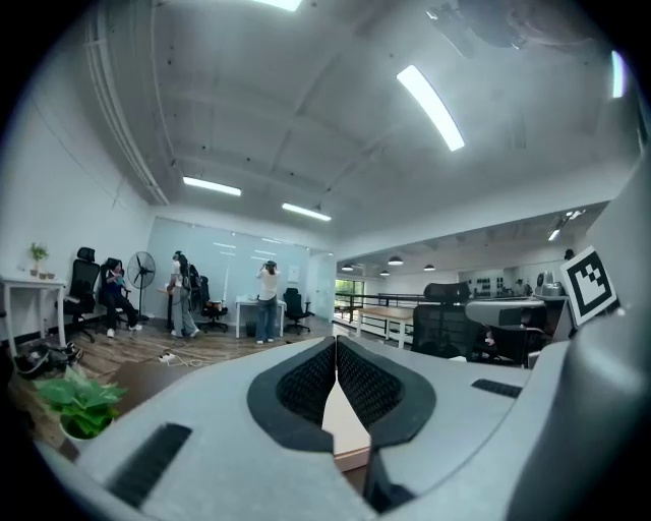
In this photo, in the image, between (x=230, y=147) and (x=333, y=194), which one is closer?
(x=230, y=147)

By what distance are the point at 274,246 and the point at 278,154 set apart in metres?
2.390

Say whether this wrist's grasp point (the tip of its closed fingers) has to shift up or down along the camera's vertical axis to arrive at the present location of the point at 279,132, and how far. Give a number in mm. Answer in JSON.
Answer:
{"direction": "up", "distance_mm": 2503}

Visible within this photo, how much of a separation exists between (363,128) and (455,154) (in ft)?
6.288

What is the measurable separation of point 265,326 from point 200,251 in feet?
8.259

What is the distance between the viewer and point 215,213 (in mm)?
3457

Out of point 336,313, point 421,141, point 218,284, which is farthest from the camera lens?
point 336,313

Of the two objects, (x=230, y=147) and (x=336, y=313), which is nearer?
(x=230, y=147)

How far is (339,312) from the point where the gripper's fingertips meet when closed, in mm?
5473

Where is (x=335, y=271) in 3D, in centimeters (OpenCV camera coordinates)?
(18.0, 35.2, 515.2)

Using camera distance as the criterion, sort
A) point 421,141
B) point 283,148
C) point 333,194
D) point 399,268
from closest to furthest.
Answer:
point 421,141
point 283,148
point 333,194
point 399,268

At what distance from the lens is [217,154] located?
2.641 meters

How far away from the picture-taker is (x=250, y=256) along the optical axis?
3844 millimetres

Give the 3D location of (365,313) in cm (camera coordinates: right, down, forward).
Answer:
(59.2, 88.1, 243.4)

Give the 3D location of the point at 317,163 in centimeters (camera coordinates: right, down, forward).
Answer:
(-27.2, -221.8, 314.9)

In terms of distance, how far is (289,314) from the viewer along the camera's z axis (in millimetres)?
3586

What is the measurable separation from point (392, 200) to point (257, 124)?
11.374 feet

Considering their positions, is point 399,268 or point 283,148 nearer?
point 283,148

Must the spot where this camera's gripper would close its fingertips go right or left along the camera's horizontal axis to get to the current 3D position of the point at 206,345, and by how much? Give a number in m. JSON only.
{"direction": "left", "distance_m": 2.090}

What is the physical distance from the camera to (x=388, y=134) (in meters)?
2.222

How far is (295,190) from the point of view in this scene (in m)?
3.752

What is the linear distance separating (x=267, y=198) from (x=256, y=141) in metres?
1.860

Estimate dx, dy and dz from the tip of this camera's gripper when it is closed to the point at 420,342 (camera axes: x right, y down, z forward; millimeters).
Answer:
(727, 610, 948)

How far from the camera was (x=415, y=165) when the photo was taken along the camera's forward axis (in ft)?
9.157

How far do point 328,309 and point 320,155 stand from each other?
4.423m

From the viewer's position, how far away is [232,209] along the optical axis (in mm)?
3709

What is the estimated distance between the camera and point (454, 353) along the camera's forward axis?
82.2 centimetres
